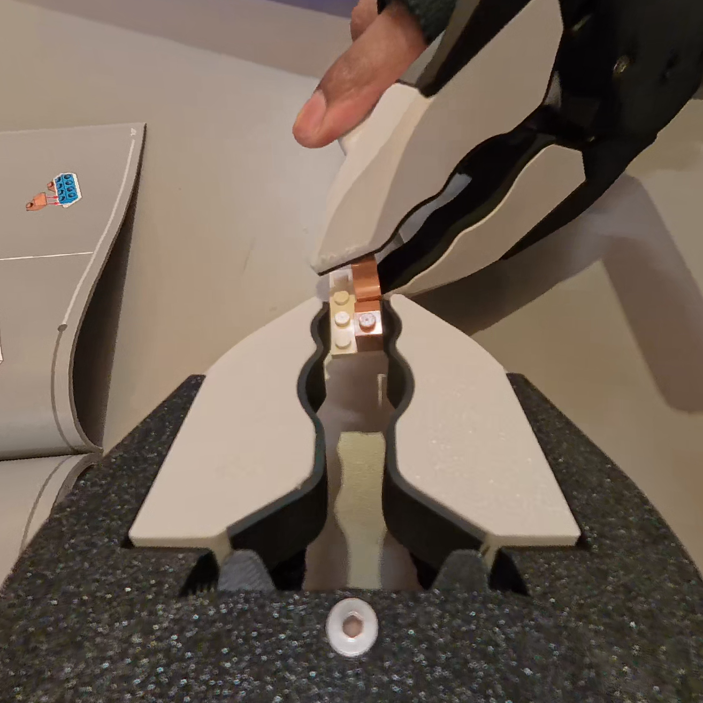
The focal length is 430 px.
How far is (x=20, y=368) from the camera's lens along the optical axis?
161 millimetres

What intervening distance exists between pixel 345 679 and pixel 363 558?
0.124 m

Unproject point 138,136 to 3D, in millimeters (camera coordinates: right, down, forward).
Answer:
(-116, -117, 231)

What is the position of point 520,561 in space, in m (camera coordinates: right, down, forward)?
(0.024, 0.029, 0.061)

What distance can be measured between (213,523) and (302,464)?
0.054 feet

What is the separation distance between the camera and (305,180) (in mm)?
222

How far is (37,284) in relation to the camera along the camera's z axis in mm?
180

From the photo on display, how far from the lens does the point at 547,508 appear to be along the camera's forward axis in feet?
0.222

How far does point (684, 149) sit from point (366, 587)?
26.7 centimetres

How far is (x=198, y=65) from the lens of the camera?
0.825 ft

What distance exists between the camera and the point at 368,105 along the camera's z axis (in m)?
0.121

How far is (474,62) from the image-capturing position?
4.03 inches

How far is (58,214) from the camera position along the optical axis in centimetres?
20.7

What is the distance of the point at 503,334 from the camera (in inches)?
7.55

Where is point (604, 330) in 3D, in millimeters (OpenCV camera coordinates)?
(114, -9, 191)
